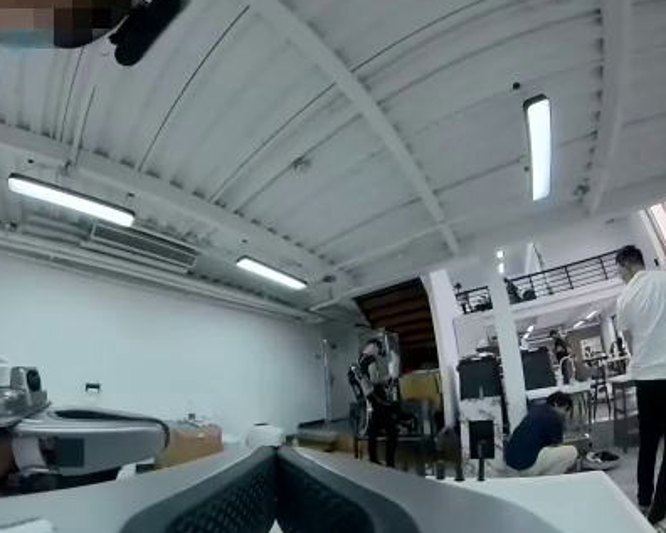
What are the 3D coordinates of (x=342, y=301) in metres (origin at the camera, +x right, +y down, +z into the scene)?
(0.185, 0.661, 4.844)

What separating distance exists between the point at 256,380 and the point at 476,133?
14.066 ft

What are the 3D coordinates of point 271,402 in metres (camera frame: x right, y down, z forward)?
(-1.005, 2.347, 3.897)

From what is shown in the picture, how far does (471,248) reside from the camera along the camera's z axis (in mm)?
3450

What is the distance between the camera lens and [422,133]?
202.8 centimetres

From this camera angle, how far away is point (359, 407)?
9.299 feet

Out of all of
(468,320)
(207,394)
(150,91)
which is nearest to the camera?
(150,91)

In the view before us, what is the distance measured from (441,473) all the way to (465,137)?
2404 millimetres

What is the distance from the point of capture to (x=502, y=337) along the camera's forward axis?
286.6 cm

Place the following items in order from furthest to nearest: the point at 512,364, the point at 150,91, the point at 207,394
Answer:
the point at 207,394, the point at 512,364, the point at 150,91

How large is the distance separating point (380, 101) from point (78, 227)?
322.9 centimetres

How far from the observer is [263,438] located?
3.055 meters

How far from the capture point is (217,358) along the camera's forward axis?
339.7 centimetres

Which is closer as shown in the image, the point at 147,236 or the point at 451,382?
the point at 147,236

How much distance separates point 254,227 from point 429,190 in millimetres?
1814

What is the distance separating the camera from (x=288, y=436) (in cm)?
381.2

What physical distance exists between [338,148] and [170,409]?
11.596 ft

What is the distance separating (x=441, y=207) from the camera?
291.9 cm

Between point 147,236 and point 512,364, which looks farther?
point 512,364

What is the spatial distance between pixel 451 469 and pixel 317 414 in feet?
9.731

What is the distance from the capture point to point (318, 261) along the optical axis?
3616 millimetres

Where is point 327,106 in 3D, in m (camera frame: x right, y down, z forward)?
(-0.005, -1.138, 1.745)

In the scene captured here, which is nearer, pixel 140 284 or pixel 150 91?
pixel 150 91
